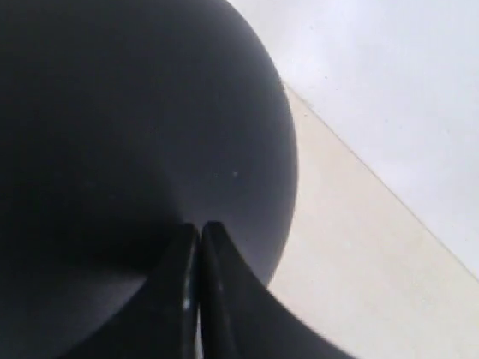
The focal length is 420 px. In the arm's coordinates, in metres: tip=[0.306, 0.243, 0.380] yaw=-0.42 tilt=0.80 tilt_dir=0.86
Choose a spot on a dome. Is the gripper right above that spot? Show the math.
Dome: at (85, 107)
Where the gripper would land: (92, 301)
Error right in the picture ≈ -0.036 m
Error up in the picture ≈ 0.032 m
Picture right, in the arm's axes = (cos(yaw), sin(yaw)) = (cos(-0.42), sin(-0.42)) = (0.913, -0.408)
Picture up, in the arm's axes = (-sin(yaw), cos(yaw)) = (0.408, 0.913)
Move = error right × picture right + error up × picture up = -0.036 × (0.913, -0.408) + 0.032 × (0.408, 0.913) = (-0.020, 0.044) m
Goal = tip + move = (0.306, 0.243) + (-0.020, 0.044) = (0.286, 0.287) m
Length of the move = √((-0.020)² + 0.044²) = 0.048 m
Lined up (within 0.02 m)? 0.048 ≥ 0.02, so no
